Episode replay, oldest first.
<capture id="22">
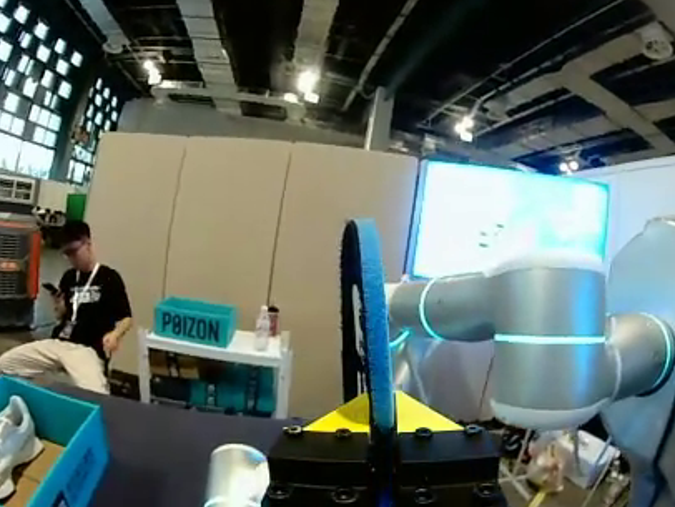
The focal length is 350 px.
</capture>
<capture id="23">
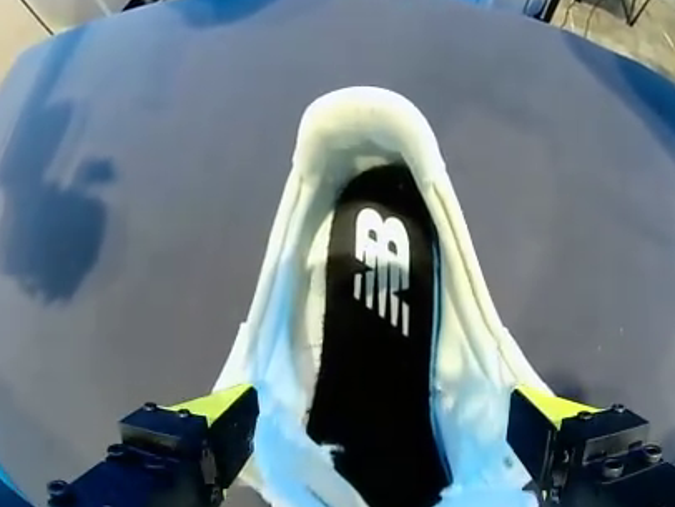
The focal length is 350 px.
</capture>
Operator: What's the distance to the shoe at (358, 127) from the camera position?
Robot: 0.11 m
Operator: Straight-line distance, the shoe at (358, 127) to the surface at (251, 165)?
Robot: 0.15 m
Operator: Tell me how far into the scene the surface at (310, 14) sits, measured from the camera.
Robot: 0.28 m
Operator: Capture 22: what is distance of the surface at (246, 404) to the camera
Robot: 1.71 m
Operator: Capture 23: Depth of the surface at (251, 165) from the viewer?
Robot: 0.24 m
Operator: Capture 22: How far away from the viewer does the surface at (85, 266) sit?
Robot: 1.66 m
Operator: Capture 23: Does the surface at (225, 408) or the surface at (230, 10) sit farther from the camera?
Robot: The surface at (230, 10)
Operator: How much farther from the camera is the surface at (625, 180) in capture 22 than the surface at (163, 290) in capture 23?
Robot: 2.24 m
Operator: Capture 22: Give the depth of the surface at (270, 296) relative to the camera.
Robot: 2.20 m
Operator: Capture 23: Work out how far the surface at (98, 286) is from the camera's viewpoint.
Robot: 0.24 m
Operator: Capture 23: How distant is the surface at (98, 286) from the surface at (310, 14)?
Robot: 0.30 m
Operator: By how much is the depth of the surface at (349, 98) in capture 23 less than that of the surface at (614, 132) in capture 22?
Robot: 5.09 m
